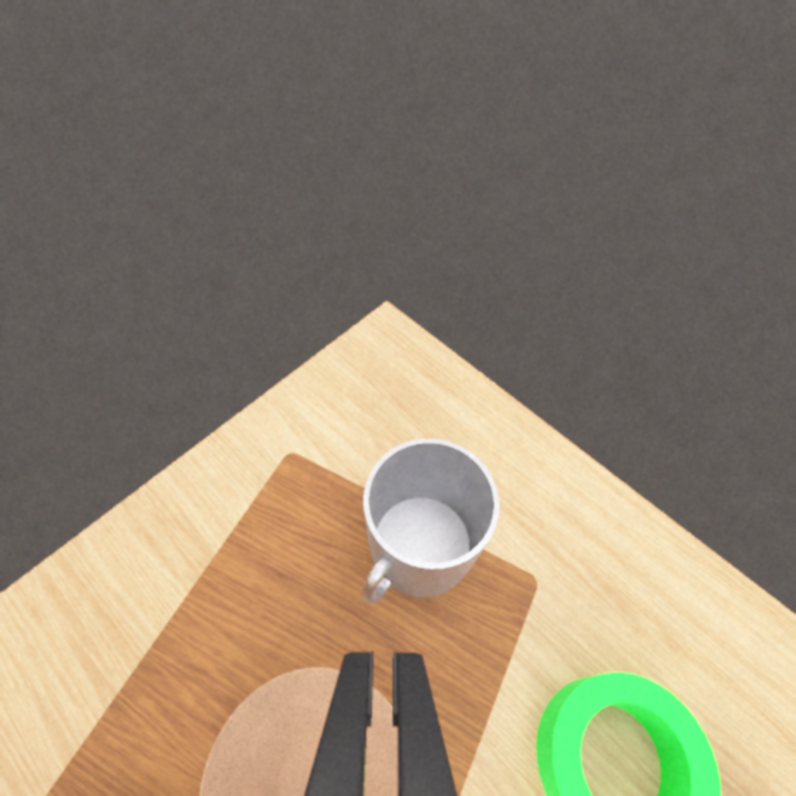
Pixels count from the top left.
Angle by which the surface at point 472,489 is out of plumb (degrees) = 1
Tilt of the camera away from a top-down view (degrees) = 31
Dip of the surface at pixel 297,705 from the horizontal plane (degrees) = 43
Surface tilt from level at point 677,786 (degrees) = 90
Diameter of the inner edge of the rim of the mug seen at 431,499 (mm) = 93
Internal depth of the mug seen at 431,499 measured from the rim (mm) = 116
